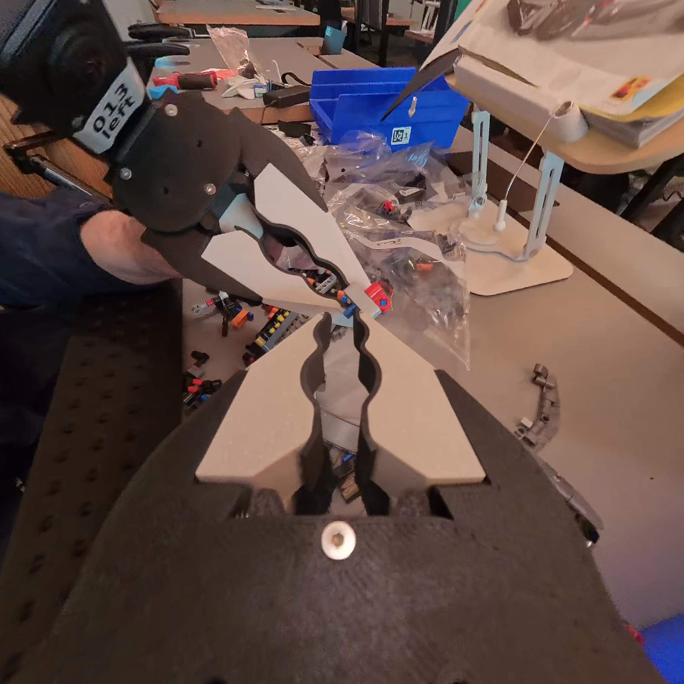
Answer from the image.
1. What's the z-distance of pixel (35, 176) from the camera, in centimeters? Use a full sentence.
The distance between the lens and pixel (35, 176) is 56.6 cm.
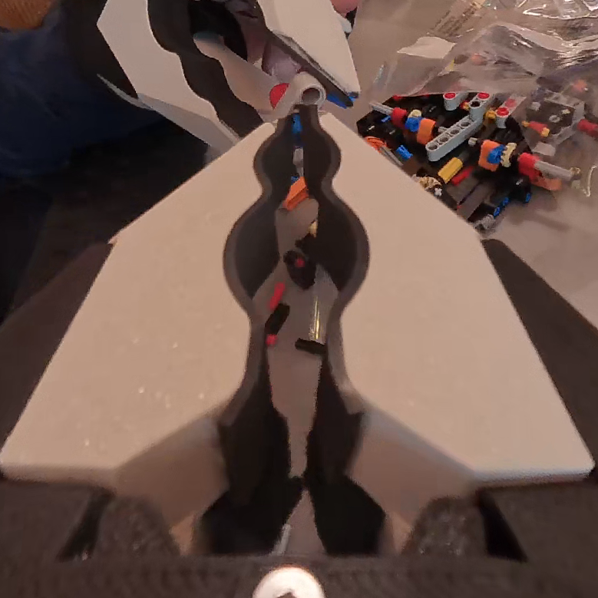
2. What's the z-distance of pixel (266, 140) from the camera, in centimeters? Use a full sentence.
The distance between the lens and pixel (266, 140) is 11.7 cm.
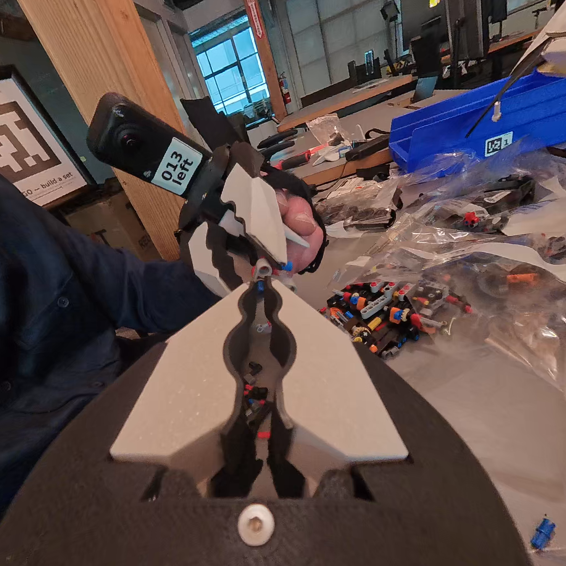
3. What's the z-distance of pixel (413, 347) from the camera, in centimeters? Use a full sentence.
The distance between the lens and pixel (413, 347) is 29.8 cm.
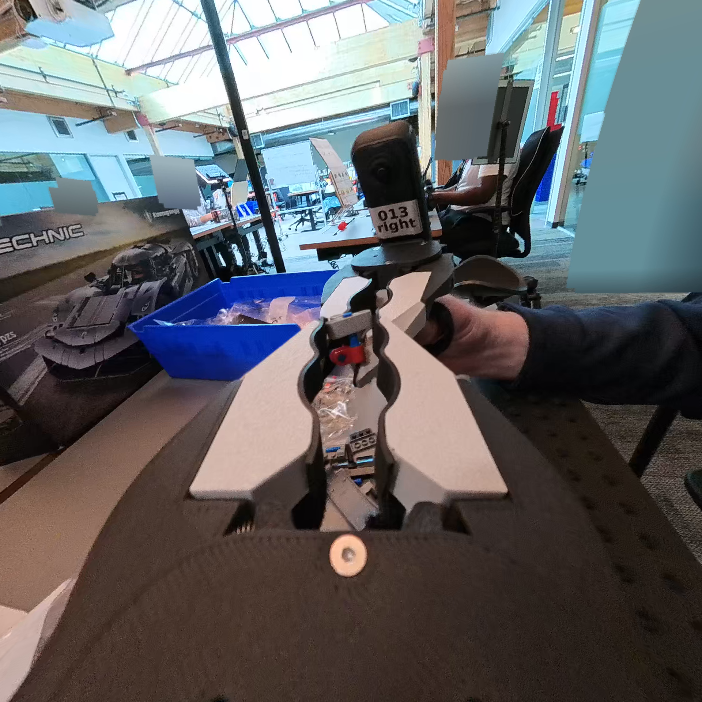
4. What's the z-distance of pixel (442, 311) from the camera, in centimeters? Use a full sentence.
The distance between the lens and pixel (442, 311) is 23.8 cm.
